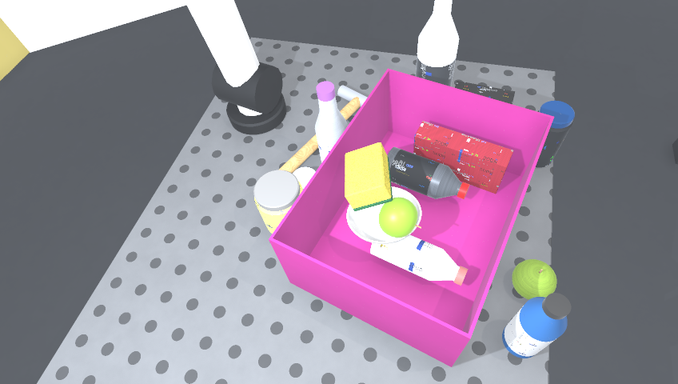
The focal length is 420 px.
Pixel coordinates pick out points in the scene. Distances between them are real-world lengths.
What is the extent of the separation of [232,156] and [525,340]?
26.22 inches

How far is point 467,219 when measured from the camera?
2.553 ft

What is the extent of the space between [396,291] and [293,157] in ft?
1.15

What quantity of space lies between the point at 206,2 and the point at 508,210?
0.65m

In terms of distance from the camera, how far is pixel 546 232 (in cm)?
75.3

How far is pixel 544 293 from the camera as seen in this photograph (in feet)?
2.12

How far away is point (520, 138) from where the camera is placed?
0.75 m

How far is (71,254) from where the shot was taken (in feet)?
5.62

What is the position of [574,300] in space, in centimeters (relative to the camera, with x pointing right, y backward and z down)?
(80.9, -143.0, 37.2)

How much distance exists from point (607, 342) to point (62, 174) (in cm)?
232.5

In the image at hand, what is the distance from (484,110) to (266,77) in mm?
437

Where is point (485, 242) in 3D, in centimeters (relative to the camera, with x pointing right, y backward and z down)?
(26.5, -75.0, 9.0)

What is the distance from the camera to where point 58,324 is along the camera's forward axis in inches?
61.01

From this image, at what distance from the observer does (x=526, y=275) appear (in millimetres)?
655

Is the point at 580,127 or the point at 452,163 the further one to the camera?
the point at 580,127

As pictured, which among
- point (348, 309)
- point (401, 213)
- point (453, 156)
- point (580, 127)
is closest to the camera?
point (401, 213)

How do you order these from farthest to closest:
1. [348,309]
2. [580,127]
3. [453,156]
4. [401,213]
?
[580,127] > [453,156] > [348,309] > [401,213]

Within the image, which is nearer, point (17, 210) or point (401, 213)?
point (401, 213)

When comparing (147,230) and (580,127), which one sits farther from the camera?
(580,127)

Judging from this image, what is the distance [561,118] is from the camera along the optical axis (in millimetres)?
728

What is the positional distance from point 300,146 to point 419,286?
1.315ft

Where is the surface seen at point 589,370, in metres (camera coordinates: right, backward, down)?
(0.788, -1.307, 0.561)

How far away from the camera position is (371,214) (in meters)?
0.74
